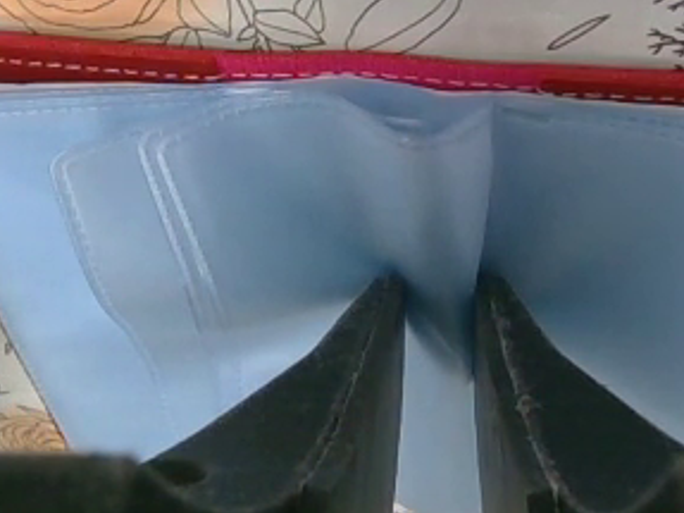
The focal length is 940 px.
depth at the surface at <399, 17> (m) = 0.12
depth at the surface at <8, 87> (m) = 0.14
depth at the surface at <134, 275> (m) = 0.16
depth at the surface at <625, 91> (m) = 0.12
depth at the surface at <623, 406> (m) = 0.09
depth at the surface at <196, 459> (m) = 0.08
